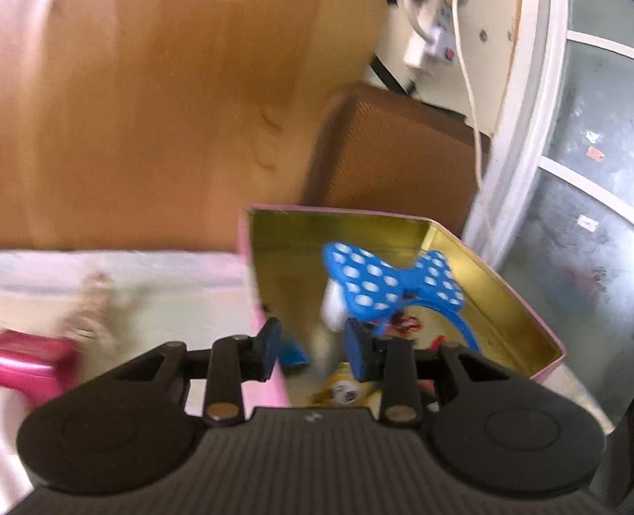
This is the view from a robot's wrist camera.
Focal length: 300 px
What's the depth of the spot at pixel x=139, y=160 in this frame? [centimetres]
The camera is separated from the spot at pixel x=139, y=160 by 30.1 centimetres.
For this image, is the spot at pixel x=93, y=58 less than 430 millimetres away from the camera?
Yes.
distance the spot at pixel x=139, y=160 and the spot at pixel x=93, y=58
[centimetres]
The actual distance between the spot at pixel x=139, y=160 and the spot at pixel x=93, y=58 is close to 14.5 centimetres.
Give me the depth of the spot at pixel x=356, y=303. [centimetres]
The depth of the spot at pixel x=356, y=303 is 23.8 centimetres.
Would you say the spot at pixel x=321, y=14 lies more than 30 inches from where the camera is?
No.
